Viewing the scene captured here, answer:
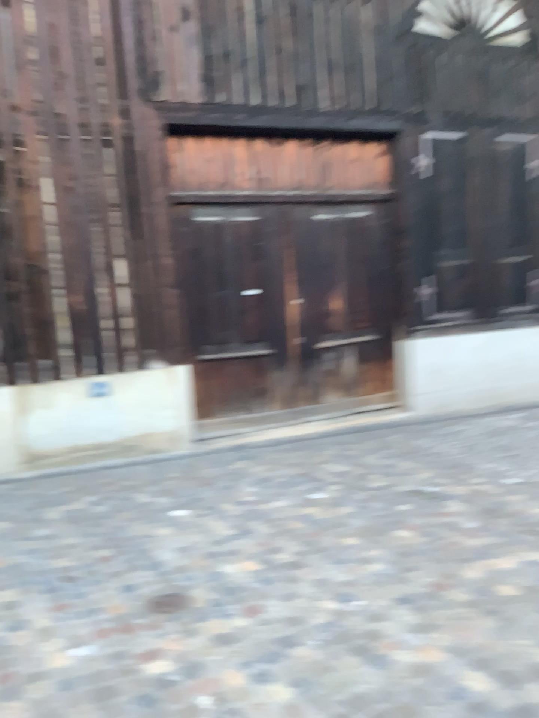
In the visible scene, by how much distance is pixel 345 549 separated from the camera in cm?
321

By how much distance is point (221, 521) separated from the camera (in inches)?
145

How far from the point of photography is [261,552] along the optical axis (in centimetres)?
323

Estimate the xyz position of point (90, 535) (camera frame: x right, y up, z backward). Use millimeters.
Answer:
(-1048, -1085, -3551)

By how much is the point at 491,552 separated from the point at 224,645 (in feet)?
4.86

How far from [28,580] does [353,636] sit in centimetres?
166

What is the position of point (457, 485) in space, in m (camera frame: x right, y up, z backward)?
(1.29, -0.92, -4.13)

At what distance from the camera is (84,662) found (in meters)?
2.35

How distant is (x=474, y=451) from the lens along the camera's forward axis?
4.94 m

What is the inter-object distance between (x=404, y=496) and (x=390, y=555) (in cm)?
90

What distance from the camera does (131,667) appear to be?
230 centimetres

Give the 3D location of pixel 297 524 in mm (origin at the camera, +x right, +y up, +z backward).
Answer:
(174, -1030, -3590)

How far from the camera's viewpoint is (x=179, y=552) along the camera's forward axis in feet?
10.8

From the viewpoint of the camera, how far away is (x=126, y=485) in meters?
4.49

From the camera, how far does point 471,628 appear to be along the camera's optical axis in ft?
8.01
